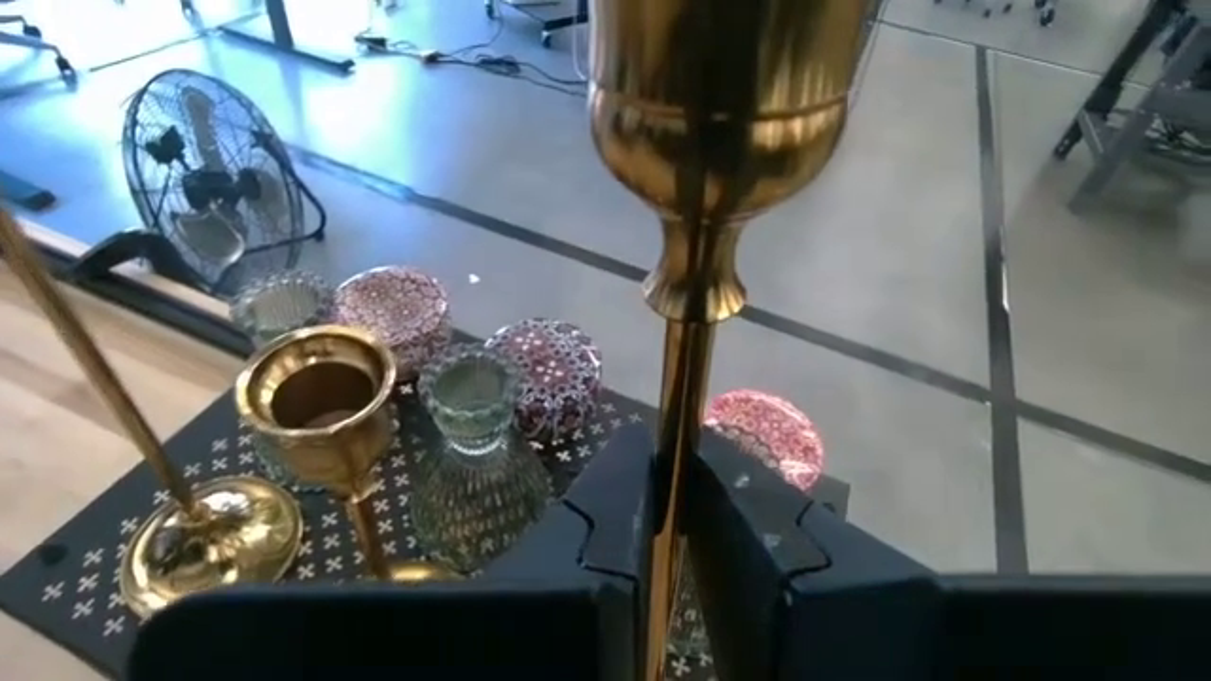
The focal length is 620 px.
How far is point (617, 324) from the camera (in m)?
1.889
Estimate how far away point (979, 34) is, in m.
4.093
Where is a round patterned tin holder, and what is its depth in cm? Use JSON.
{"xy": [553, 350], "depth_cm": 31.2}
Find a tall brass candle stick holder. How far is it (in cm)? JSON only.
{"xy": [721, 74], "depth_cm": 6.6}
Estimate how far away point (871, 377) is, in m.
1.824
